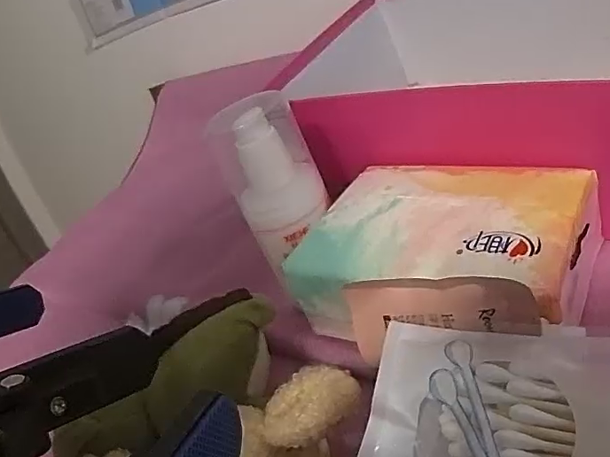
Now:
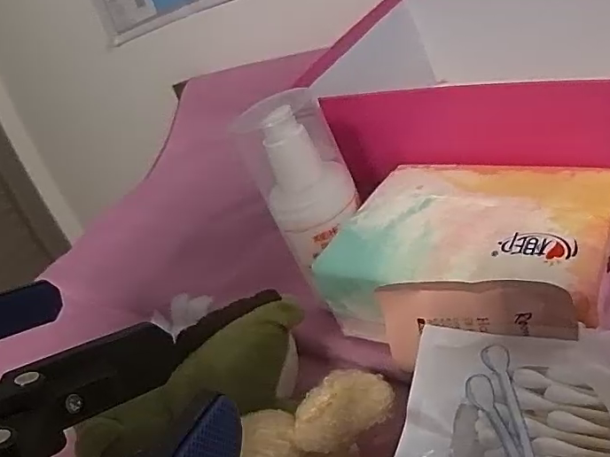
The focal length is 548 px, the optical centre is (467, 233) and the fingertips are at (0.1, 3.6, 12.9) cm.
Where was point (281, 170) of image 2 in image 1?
[253, 172]
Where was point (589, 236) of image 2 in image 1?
[552, 234]
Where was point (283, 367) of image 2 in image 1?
[254, 365]
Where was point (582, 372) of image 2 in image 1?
[544, 367]
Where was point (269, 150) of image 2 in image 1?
[240, 151]
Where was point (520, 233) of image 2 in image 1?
[484, 232]
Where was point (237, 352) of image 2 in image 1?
[213, 352]
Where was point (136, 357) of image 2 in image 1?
[119, 359]
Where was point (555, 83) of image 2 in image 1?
[520, 84]
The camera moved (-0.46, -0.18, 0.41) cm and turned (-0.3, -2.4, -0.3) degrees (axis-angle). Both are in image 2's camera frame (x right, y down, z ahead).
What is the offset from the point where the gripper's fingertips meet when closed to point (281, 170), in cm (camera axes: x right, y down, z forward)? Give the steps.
In image 1: (253, 172)
Lens distortion: too large to triangulate
Depth ≈ 24.3 cm
Right of the camera ≈ -8.7 cm
Down from the camera ≈ -2.9 cm
From the fingertips = (right, down, depth) − fingertips = (-8.7, -2.9, 24.3) − (0.1, 3.6, 12.9) = (-8.8, -6.5, 11.4) cm
Between the fingers? no
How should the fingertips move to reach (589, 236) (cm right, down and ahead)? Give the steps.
In image 1: (552, 234)
Lens distortion: too large to triangulate
Depth ≈ 20.6 cm
Right of the camera = (x − centre x) × depth ÷ focal length = (589 − 467) × 20.6 ÷ 548 = 4.6 cm
Down from the camera = (y − centre y) × depth ÷ focal length = (236 − 233) × 20.6 ÷ 548 = 0.1 cm
From the fingertips = (right, down, depth) − fingertips = (4.6, 0.1, 20.6) − (0.1, 3.6, 12.9) = (4.5, -3.5, 7.7) cm
Between the fingers? no
